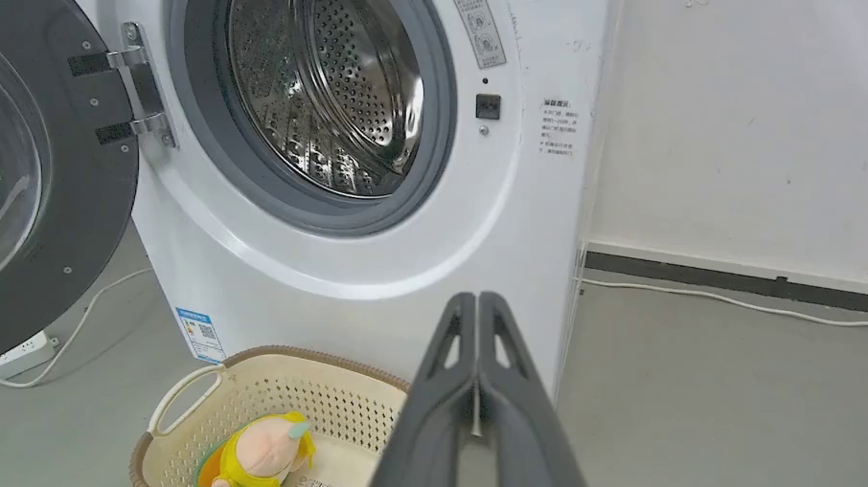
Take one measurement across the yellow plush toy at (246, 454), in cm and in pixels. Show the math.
Actual size ≈ 8.0 cm
Opposite edges: (227, 440), (282, 481)
Size in the image = √((282 - 227)² + (481 - 440)²) = 69 px
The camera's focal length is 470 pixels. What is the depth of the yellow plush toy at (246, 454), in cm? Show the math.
Distance = focal length × actual size / size in the image = 470 × 8.0 / 69 = 54.5 cm
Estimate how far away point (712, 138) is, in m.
0.845
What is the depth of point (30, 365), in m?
0.833
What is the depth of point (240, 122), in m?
0.589
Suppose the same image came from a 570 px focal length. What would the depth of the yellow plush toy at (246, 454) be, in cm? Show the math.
Distance = focal length × actual size / size in the image = 570 × 8.0 / 69 = 66.1 cm
